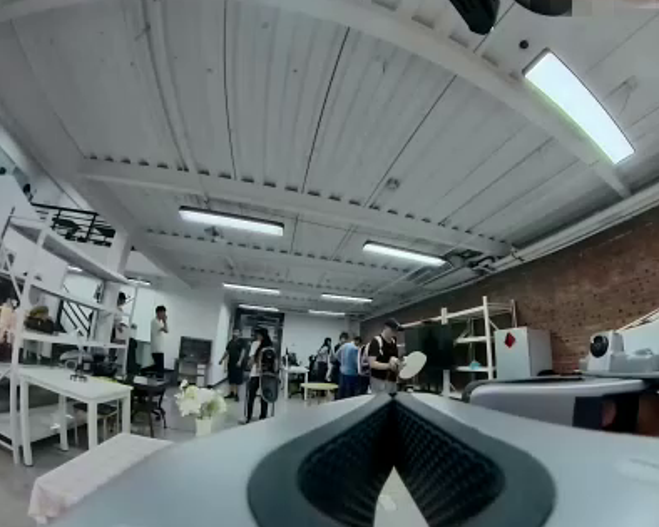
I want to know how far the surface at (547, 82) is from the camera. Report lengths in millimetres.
Roughly 859 millimetres from the viewpoint.

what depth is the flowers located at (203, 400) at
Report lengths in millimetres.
The depth is 766 millimetres.

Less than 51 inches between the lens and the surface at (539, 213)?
no

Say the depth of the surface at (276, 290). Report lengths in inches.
The camera is 222.2 inches from the surface at (276, 290).

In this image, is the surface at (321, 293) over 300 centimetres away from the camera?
yes

